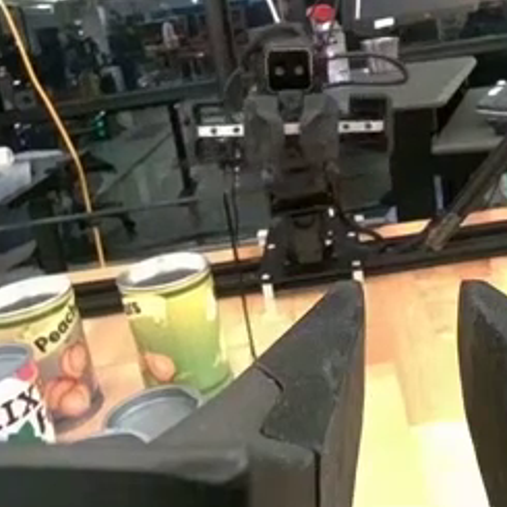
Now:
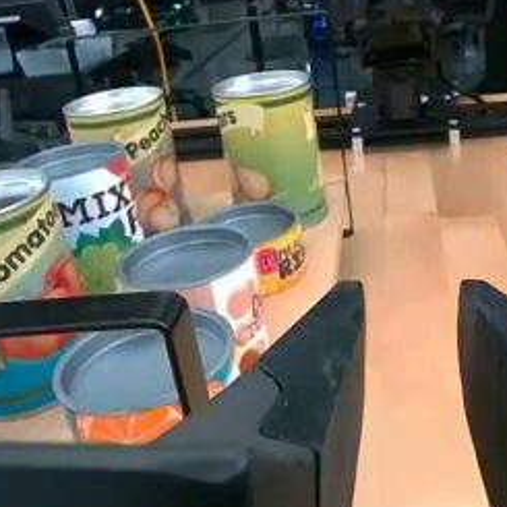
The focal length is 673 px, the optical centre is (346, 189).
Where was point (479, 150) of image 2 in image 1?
[380, 288]
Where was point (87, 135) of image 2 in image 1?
out of view
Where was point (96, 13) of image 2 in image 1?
[14, 130]
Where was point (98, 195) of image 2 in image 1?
[7, 404]
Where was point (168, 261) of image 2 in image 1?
hidden
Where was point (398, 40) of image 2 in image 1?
[303, 191]
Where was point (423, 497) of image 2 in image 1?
out of view
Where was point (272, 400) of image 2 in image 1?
on the gripper
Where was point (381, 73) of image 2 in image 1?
[288, 221]
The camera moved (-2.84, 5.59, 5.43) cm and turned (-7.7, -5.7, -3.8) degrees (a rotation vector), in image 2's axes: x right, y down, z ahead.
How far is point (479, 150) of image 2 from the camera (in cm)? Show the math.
In image 1: (380, 288)
Lens distortion: small
Without the rotation = (380, 288) rotated by (7.7, 5.7, 3.8) degrees = (443, 202)
Parallax in y = 202 - 150 = 52 px
Pixels from centre = 202 - 189 = 13 px
Depth = (focal length * move down - pixels from centre * move ahead) / parallax = (673 * 5.59 - 13 * 5.43) / 52 = (3762.07 - 70.59) / 52 = 3691.48 / 52 = 71.0 cm
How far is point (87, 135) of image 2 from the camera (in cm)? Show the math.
In image 1: out of view, so can't triangulate
Estimated depth ≈ 42.4 cm
